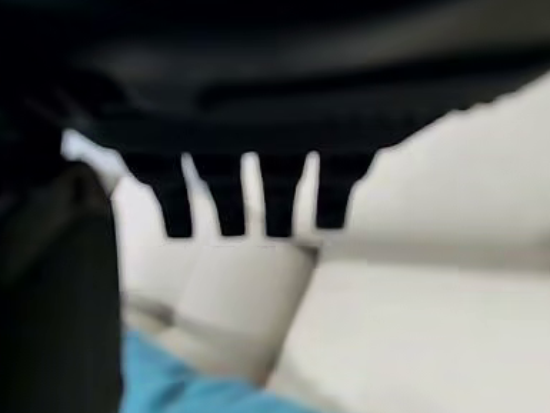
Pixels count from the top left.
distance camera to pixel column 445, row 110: 7.7 cm.
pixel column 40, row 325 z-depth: 5.6 cm.
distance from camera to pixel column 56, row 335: 5.9 cm.
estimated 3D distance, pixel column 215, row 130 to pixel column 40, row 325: 4.1 cm.
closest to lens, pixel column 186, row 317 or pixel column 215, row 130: Pixel column 215, row 130.
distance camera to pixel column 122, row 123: 7.2 cm.
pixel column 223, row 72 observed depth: 5.9 cm.
